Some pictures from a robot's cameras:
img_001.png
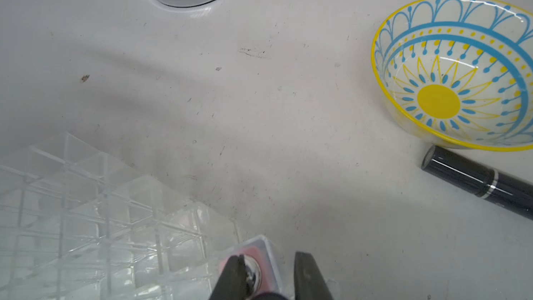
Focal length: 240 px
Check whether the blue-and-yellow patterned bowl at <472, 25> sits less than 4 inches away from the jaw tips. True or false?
false
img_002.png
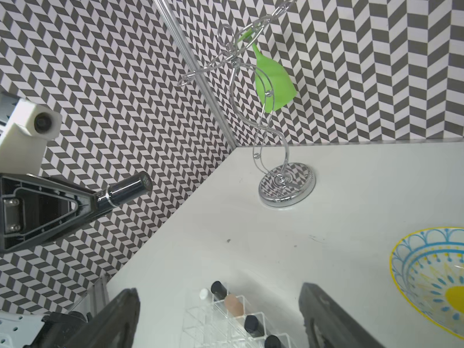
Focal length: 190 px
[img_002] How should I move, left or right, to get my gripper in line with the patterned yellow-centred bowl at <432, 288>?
right
